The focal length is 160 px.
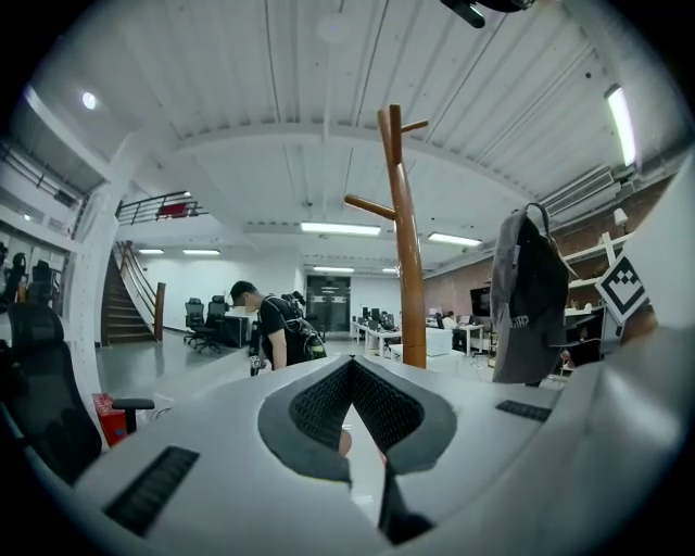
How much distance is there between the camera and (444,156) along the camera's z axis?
1.267 metres

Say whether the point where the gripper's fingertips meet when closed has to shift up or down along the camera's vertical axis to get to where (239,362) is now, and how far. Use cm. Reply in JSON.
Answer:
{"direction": "down", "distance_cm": 171.2}

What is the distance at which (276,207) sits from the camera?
95.70 inches

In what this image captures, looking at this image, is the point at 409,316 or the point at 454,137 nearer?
the point at 409,316

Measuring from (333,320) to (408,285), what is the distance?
4743mm

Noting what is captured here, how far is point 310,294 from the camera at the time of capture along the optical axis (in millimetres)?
4688

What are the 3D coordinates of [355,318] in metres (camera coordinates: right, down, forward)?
(0.184, 1.240, 4.681)

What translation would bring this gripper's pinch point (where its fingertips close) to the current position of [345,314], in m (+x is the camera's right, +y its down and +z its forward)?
(-0.111, 1.084, 4.691)

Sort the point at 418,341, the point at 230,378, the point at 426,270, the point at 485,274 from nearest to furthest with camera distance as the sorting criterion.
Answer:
1. the point at 418,341
2. the point at 230,378
3. the point at 485,274
4. the point at 426,270

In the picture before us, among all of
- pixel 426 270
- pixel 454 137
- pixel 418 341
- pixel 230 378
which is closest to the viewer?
pixel 418 341

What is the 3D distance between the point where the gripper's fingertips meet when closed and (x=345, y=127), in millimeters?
1729

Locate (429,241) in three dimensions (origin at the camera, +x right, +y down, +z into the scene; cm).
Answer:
(173.8, -75.5, 330.9)

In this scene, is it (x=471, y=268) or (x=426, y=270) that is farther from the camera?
(x=426, y=270)

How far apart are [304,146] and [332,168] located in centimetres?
42.7

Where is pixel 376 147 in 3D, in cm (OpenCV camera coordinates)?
(23.9, -114.9, 122.3)

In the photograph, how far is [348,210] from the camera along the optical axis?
255.6cm

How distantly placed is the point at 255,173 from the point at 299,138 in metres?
0.902

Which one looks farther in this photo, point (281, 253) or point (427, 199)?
point (281, 253)

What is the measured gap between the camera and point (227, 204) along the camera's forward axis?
2.159 metres

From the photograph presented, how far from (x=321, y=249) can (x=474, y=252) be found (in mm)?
4027

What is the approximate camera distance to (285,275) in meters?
3.909

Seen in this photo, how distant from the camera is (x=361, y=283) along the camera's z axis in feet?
15.766

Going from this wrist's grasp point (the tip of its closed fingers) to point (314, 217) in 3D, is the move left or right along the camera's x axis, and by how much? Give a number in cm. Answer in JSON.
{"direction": "left", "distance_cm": 62.7}

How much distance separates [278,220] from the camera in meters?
2.863

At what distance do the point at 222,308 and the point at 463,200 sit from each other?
4896 mm

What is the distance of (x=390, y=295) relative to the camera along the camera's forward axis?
4844mm

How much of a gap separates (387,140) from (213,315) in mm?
4138
